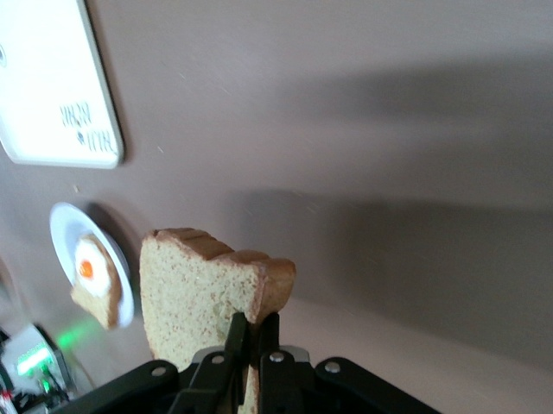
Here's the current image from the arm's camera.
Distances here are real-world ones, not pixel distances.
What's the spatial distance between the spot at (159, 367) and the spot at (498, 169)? Roughly 21.1cm in a straight line.
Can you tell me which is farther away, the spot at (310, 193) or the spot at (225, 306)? The spot at (310, 193) lies farther out.
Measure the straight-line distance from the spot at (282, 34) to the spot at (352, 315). It comes to 24.4cm.
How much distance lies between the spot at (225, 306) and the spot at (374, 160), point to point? 15.3cm or so.
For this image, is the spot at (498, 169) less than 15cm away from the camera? No
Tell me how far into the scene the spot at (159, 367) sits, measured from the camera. I'd estimate 10.9cm.
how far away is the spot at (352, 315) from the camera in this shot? Looks like 30.5cm.
